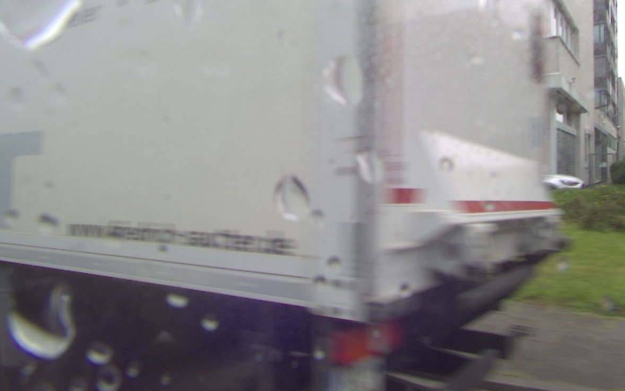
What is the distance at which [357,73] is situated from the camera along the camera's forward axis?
4.94 ft

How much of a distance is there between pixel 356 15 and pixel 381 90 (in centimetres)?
23

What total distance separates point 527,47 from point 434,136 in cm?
164

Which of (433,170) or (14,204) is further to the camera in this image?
(14,204)

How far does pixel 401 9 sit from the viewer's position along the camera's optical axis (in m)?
1.73

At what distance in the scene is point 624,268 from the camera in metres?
6.59

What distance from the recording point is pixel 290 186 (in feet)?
5.55

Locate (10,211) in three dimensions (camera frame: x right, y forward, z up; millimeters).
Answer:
(-1648, 2934, -79)

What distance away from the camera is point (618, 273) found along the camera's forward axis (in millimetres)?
6378

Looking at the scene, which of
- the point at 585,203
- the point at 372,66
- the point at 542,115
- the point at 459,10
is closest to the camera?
the point at 372,66

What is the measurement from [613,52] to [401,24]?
70406 mm

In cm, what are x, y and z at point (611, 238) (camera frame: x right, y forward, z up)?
(539, 914, -73)

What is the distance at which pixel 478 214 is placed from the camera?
2.05 m

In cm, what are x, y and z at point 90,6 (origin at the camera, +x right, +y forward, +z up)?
(-107, 253, 88)

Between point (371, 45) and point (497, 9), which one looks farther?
point (497, 9)

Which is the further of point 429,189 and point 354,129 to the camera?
point 429,189

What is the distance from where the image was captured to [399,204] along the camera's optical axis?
5.58ft

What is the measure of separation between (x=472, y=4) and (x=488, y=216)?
92 cm

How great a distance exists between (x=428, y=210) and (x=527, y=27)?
1.87 metres

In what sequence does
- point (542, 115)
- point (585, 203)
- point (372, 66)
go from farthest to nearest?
point (585, 203) > point (542, 115) > point (372, 66)

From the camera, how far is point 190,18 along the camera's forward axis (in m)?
2.11

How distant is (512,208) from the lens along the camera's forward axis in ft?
7.88

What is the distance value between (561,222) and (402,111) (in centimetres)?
181
